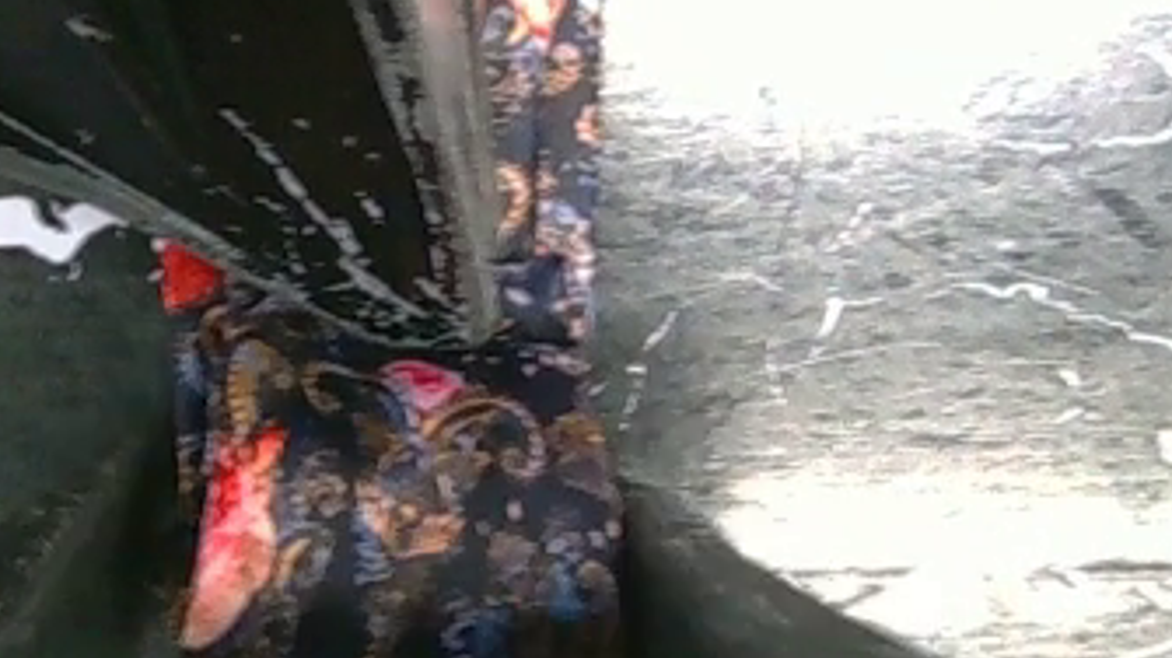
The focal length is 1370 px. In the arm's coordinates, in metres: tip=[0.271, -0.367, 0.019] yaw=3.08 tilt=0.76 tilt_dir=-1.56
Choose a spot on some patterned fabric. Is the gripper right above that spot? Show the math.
Patterned fabric: at (407, 519)
Spot straight below the gripper: (369, 490)
Gap right in the picture ~ 0.006 m
Gap up in the picture ~ 0.002 m
Picture right, in the arm's axes = (cos(yaw), sin(yaw)) = (cos(3.08), sin(3.08)) = (-0.998, 0.062)
Picture up, in the arm's axes = (-sin(yaw), cos(yaw)) = (-0.062, -0.998)
Move = gap right * picture right + gap up * picture up = 0.006 * (-0.998, 0.062) + 0.002 * (-0.062, -0.998) = (-0.006, -0.002) m
New position = tip + move = (0.271, -0.367) + (-0.006, -0.002) = (0.265, -0.369) m
Distance to move = sqrt((-0.006)**2 + (-0.002)**2) = 0.006 m
Lined up (within 0.02 m)? 0.006 < 0.02, so yes
